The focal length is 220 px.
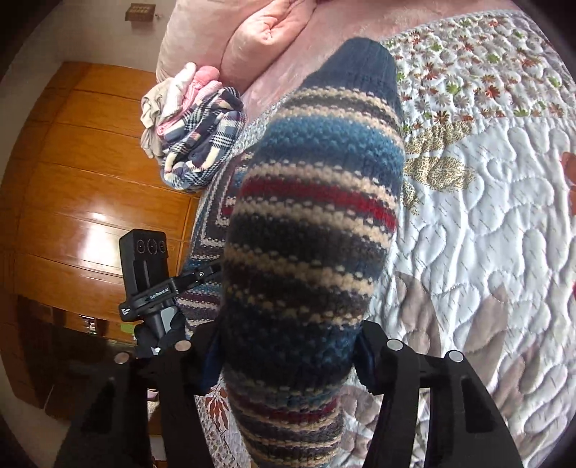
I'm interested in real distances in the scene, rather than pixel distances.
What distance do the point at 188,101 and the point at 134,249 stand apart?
0.528 metres

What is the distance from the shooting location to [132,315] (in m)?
0.211

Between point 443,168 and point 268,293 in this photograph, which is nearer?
point 268,293

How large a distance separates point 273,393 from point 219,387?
326 mm

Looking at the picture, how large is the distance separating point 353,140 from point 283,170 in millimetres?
31

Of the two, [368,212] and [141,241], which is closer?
[368,212]

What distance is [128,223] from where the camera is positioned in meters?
1.433

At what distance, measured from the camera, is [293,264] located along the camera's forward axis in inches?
3.09

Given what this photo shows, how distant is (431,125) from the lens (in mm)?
119

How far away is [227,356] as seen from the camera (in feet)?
0.292

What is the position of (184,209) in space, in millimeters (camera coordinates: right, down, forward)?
(-885, -306, 1719)

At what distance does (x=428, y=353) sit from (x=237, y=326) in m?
0.111

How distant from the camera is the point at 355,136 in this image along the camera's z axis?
0.080 m

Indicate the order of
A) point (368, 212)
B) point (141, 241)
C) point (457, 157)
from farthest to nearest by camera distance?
point (141, 241) > point (457, 157) > point (368, 212)

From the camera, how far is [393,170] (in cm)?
8.3

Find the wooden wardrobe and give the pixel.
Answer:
(72,198)

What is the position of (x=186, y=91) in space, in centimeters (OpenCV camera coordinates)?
(-30.7, -46.2, 49.4)

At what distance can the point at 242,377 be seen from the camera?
83 millimetres
